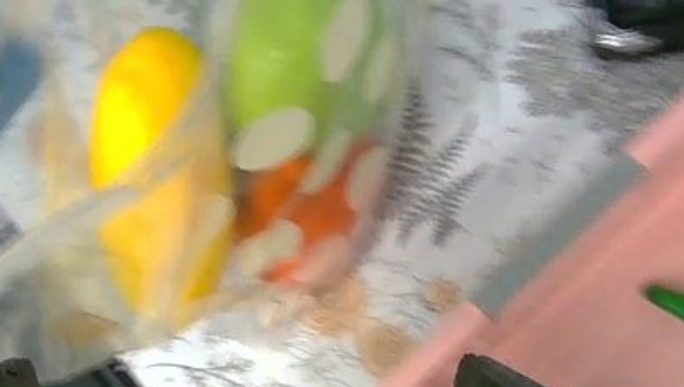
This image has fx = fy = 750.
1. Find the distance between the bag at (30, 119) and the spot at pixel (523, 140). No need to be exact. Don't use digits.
thirty-one centimetres
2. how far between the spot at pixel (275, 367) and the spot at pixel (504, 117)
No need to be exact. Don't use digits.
eighteen centimetres
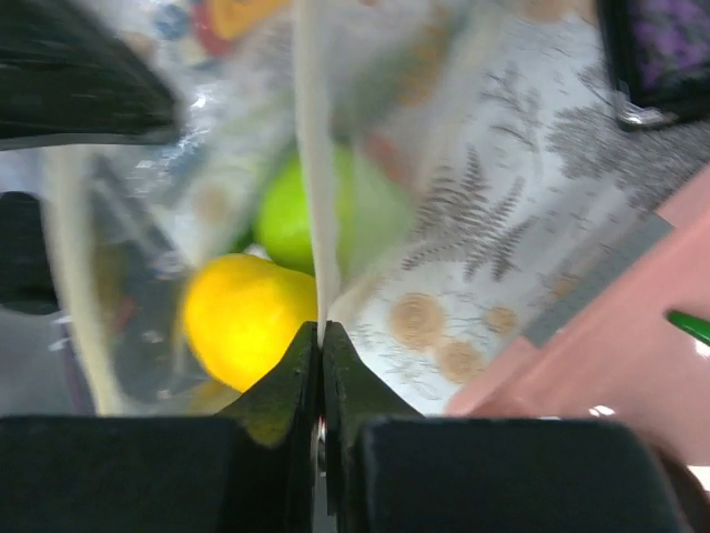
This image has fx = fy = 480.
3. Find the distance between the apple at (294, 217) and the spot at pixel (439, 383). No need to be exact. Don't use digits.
eighteen centimetres
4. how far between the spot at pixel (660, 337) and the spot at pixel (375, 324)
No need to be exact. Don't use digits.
eighteen centimetres
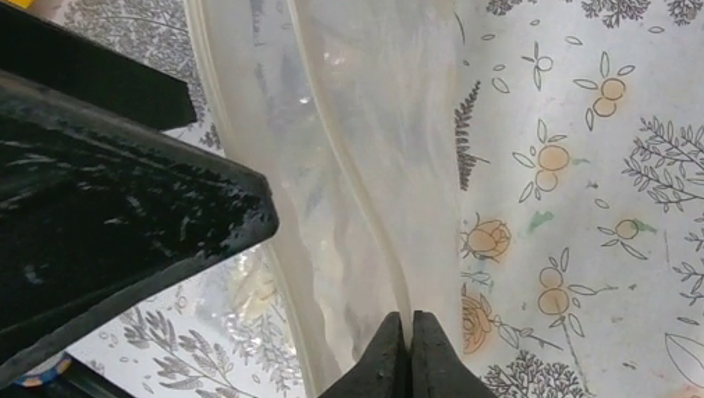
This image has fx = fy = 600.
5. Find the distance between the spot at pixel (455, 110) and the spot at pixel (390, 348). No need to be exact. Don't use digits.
eighteen centimetres
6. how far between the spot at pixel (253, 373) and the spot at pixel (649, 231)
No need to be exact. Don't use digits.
twenty centimetres
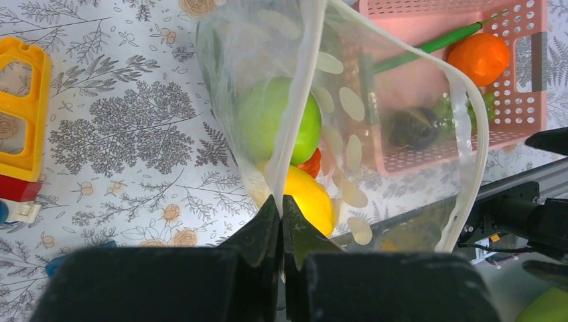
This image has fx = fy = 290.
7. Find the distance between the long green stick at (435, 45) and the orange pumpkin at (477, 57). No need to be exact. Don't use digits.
six centimetres
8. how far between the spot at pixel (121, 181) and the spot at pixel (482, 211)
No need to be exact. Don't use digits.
fifty-seven centimetres
